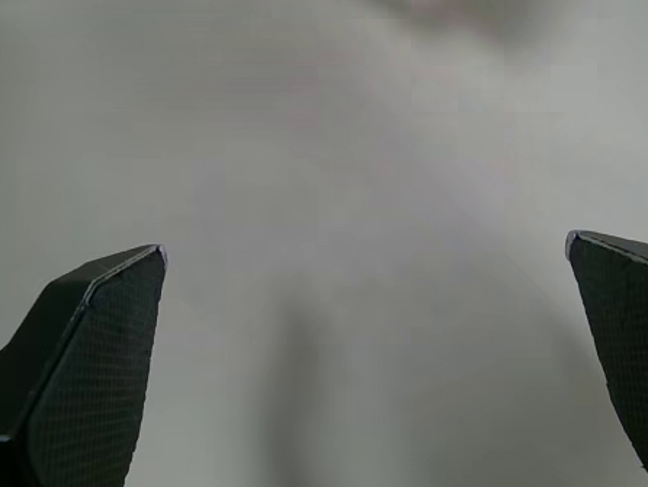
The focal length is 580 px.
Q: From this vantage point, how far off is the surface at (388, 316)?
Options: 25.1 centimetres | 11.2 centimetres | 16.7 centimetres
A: 16.7 centimetres
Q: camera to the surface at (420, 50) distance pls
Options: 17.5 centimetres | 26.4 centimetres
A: 26.4 centimetres
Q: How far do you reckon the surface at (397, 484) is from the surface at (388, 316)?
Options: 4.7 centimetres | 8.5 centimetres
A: 4.7 centimetres
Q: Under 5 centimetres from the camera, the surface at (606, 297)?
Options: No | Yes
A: No
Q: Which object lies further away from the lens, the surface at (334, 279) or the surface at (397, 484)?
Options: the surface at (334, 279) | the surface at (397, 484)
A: the surface at (334, 279)
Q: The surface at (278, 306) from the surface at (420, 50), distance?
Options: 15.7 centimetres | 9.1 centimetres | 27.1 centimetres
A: 15.7 centimetres
